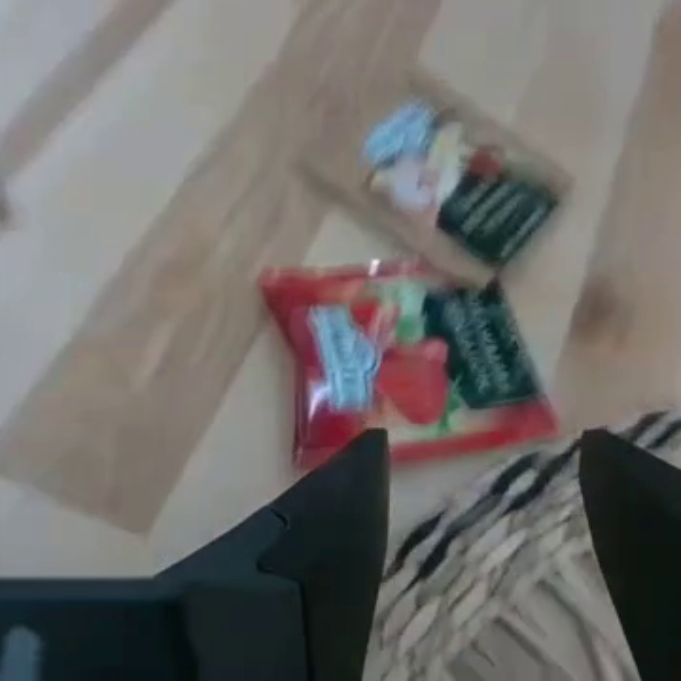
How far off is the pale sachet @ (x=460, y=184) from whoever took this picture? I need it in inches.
8.5 inches
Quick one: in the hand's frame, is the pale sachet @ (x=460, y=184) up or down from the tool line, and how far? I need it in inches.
Up 1.3 inches
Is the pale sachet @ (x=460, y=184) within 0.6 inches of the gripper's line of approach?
No
